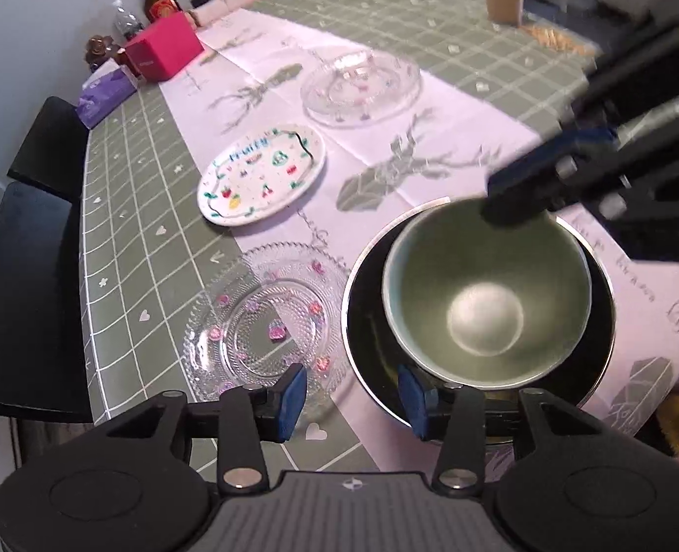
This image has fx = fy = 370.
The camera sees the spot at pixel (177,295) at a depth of 335 millimetres.
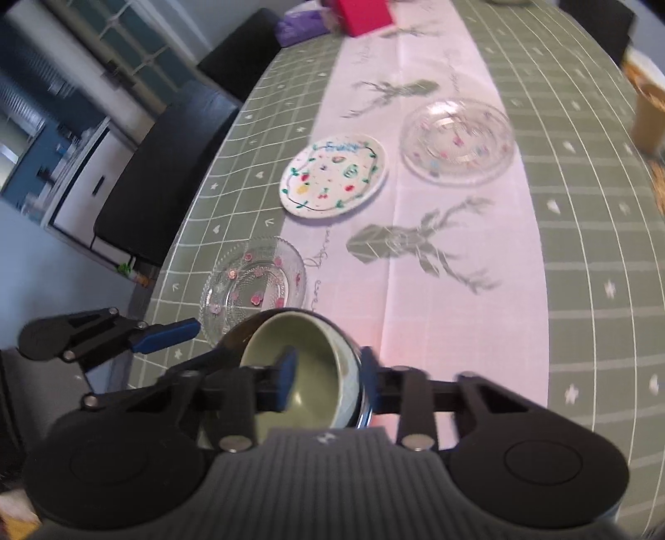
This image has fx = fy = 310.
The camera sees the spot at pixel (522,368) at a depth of 219 millimetres.
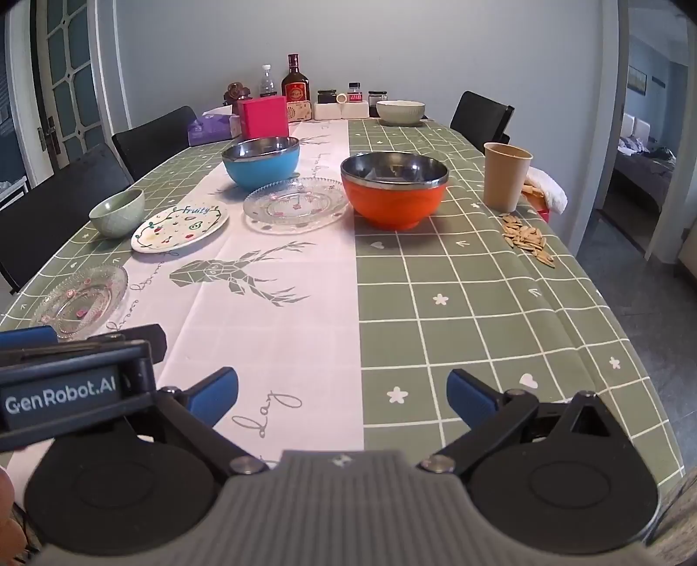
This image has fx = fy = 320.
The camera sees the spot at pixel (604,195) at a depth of 2196 millimetres.
